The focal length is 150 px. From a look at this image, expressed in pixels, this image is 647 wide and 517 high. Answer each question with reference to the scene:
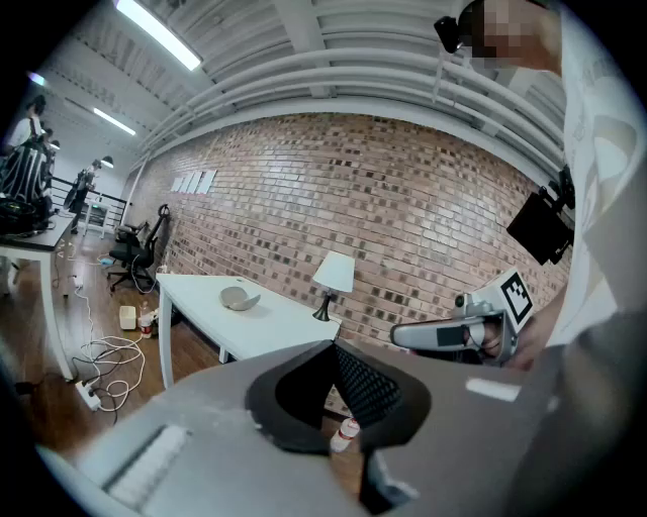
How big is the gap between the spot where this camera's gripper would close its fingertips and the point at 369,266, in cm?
77.2

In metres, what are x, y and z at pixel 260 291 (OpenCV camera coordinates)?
(-0.383, 0.172, 0.824)

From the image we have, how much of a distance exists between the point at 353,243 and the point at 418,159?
75.0cm

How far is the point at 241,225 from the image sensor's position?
1.046m

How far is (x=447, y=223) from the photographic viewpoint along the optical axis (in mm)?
765

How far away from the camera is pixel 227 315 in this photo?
0.458 meters

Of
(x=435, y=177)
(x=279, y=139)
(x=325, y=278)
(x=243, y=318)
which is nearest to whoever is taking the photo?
(x=243, y=318)

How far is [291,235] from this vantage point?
3.147ft

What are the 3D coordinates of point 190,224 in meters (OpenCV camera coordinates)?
(-1.343, -0.364, 1.184)

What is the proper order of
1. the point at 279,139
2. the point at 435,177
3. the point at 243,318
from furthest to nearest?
the point at 279,139 > the point at 435,177 > the point at 243,318

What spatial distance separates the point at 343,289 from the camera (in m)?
0.714

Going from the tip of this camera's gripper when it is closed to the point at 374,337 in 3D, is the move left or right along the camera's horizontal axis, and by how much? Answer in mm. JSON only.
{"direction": "right", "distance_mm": 265}

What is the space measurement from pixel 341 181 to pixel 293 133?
2.177 ft

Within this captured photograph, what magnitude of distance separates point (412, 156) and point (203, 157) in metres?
2.089

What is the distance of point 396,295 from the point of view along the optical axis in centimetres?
80.2

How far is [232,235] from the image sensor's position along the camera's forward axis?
3.474 ft

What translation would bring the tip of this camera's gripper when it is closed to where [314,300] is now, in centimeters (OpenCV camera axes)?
(-8.2, 18.1, 78.7)

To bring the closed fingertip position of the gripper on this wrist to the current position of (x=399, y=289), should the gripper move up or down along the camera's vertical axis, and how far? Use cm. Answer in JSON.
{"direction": "down", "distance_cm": 10.3}

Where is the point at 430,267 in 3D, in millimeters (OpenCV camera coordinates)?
(586, 32, 773)

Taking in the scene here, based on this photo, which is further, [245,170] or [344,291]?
[245,170]

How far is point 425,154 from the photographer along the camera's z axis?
815 millimetres

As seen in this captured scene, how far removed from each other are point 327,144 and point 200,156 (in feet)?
5.137

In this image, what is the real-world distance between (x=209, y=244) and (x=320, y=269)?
1.054m

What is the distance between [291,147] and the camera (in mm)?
1019

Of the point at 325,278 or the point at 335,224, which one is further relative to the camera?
the point at 335,224

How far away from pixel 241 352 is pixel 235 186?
128.6 cm
